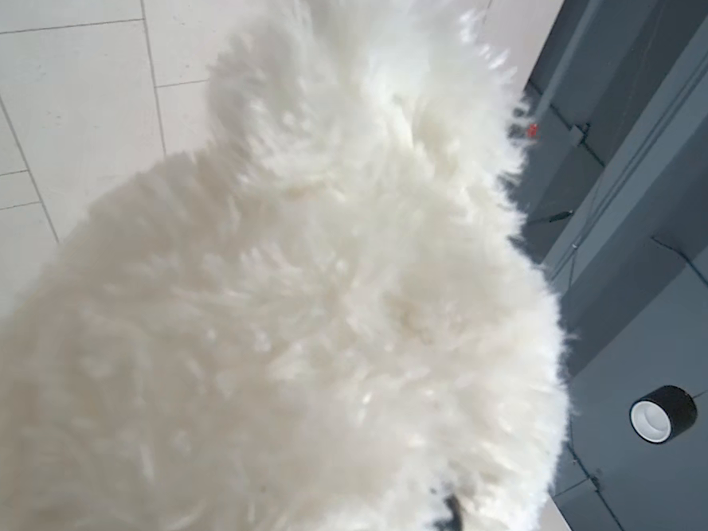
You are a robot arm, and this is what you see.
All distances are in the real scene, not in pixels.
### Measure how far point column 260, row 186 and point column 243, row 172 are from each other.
~0.4 cm

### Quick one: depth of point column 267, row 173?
~9.2 cm

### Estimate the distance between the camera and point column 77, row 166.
~55.9 cm

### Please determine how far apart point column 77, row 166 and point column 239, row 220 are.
~54.4 cm

